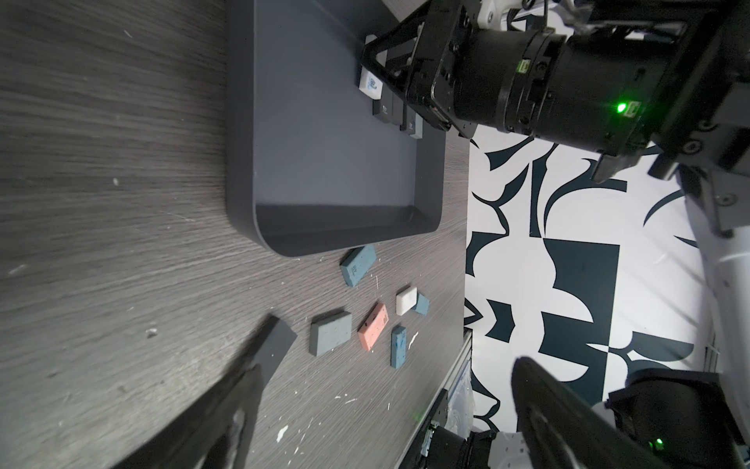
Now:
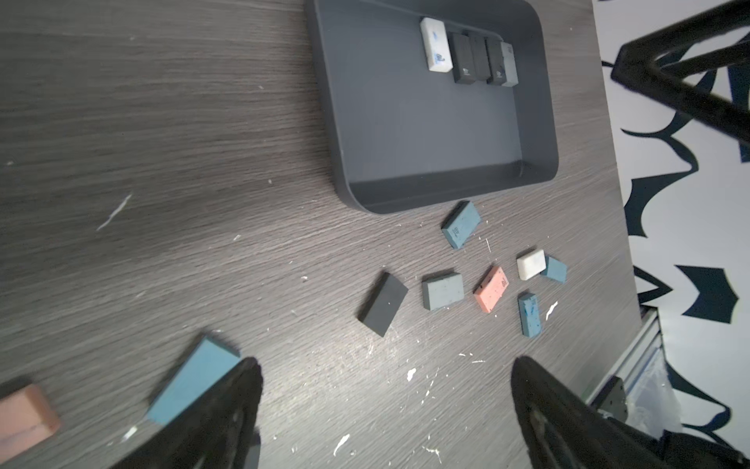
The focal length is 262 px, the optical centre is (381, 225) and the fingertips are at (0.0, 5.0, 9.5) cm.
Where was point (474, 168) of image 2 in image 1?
[377, 207]
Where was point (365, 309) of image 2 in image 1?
[239, 364]
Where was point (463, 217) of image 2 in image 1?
[363, 256]
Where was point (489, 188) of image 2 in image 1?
[387, 230]
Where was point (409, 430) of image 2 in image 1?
out of view
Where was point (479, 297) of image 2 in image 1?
[362, 335]
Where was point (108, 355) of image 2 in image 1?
out of view
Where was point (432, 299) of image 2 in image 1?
[320, 344]
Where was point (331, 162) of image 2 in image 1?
[226, 172]
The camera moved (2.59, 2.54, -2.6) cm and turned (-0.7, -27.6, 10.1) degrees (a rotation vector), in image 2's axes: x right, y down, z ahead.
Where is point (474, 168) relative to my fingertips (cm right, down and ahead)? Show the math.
In image 1: (377, 207)
Lens distortion: small
Without the rotation = (377, 207) rotated by (0.7, 27.6, -10.1) degrees = (508, 190)
Parallax in x = 508 - 474 = 34 px
Pixels from centre = 508 - 381 = 127 px
Depth = (focal length · move right - pixels from centre · move ahead) / parallax = (262 · 2.59 - 127 · (-2.6)) / 34 = (678.58 - (-330.2)) / 34 = 1008.78 / 34 = 29.7 cm
Right of the camera ≈ 10.5 cm
Down from the camera ≈ -6.1 cm
Offset = (right, down, depth) - fingertips = (10.5, -6.1, 29.7) - (0.0, 5.0, 9.5) = (10.5, -11.1, 20.2) cm
Would the fingertips close on that exact spot? no
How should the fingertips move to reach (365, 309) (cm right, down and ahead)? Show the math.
In image 1: (239, 364)
Lens distortion: small
Without the rotation = (239, 364) rotated by (0.7, 27.6, -10.1) degrees = (399, 356)
Parallax in y = 356 - 309 = 47 px
Pixels from centre = 356 - 225 = 131 px
Depth = (focal length · move down - pixels from centre · move ahead) / parallax = (262 · 2.54 - 131 · (-2.6)) / 47 = (665.48 - (-340.6)) / 47 = 1006.08 / 47 = 21.4 cm
Right of the camera ≈ -1.4 cm
Down from the camera ≈ 6.4 cm
Offset = (right, down, depth) - fingertips = (-1.4, 6.4, 21.4) - (0.0, 5.0, 9.5) = (-1.4, 1.4, 11.9) cm
Would the fingertips close on that exact spot? no
